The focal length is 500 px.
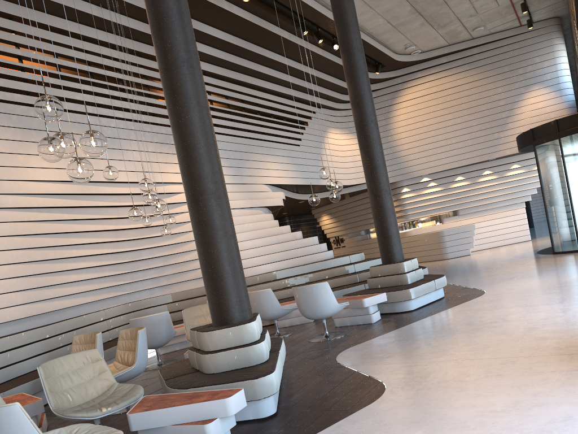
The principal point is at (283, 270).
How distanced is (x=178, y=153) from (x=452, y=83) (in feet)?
42.2

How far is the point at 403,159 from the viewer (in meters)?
15.5

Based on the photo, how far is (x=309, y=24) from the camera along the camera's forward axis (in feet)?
36.2

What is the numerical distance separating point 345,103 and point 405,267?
9234 millimetres

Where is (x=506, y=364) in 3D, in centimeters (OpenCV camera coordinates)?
(178, 75, 397)

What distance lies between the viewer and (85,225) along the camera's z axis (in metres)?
7.62

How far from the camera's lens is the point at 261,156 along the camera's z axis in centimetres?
1164

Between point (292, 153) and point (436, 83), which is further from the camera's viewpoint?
point (436, 83)

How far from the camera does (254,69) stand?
1125 centimetres

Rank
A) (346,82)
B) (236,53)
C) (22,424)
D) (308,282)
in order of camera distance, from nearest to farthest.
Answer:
(22,424), (346,82), (308,282), (236,53)

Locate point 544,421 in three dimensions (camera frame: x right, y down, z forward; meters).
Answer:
(1.48, 0.85, 2.82)

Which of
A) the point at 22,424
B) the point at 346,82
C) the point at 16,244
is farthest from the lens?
the point at 346,82

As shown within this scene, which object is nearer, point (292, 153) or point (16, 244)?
point (16, 244)

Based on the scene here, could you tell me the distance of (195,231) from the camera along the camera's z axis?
4418 millimetres

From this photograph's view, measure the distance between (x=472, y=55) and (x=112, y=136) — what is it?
11.3 metres

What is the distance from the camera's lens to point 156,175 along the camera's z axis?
8.72m

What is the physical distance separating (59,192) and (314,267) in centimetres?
486

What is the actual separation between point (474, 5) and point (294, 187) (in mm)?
6184

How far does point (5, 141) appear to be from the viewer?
21.4 feet

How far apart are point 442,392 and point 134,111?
7.22m

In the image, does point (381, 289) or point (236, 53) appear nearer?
point (381, 289)

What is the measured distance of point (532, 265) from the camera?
31.9 ft

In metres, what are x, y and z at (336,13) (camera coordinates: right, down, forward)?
(0.86, -4.14, 8.02)
